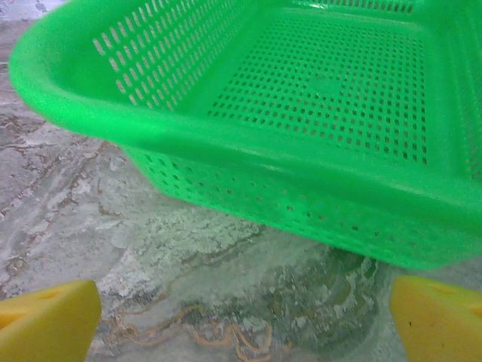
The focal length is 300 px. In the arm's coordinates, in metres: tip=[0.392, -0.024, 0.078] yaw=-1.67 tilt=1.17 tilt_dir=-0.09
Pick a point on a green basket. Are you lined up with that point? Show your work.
Green basket: at (301, 173)
Going straight down, the gripper lands at: (247, 342)
Error right in the image ≈ 0.017 m
Error up in the image ≈ 0.022 m
Image right, in the arm's axes = (cos(yaw), sin(yaw)) = (cos(-1.67), sin(-1.67)) = (-0.099, -0.995)
Image up, in the arm's axes = (-sin(yaw), cos(yaw)) = (0.995, -0.099)
Move = error right · image right + error up · image up = 0.017 · (-0.099, -0.995) + 0.022 · (0.995, -0.099) = (0.020, -0.019) m
Target = tip + move = (0.392, -0.024) + (0.020, -0.019) = (0.412, -0.043) m
Distance to move = √(0.020² + (-0.019)²) = 0.028 m
Lined up (within 0.02 m)? 0.028 ≥ 0.02, so no
